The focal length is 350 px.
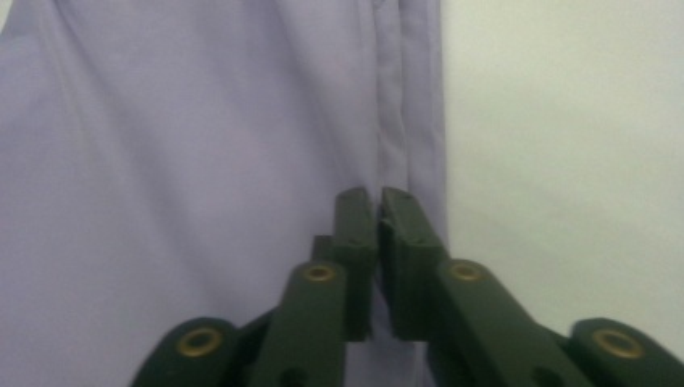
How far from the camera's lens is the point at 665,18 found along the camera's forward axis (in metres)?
0.167

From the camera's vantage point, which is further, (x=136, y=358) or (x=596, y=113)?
(x=596, y=113)

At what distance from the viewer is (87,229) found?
4.48 inches

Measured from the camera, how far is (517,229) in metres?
0.134

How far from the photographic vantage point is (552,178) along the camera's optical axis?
0.461ft

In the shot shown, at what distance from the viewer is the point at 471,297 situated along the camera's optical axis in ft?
0.201

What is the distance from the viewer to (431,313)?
72 millimetres

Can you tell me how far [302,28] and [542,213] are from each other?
116mm

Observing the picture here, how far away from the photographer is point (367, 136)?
110 mm

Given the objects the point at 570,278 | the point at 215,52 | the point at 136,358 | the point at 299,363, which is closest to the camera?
the point at 299,363

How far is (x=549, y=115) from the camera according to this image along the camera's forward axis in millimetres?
151

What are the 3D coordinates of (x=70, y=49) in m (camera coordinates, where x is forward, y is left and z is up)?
(0.150, 0.117, 0.062)

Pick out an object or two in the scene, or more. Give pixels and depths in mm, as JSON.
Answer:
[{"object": "shorts", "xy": [200, 121], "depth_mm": 130}]

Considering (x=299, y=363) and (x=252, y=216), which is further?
(x=252, y=216)

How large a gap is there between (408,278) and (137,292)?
0.268 ft

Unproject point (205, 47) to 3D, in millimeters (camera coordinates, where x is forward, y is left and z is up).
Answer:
(149, 58, 62)

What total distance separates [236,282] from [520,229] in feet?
0.344

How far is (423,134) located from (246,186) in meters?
0.063
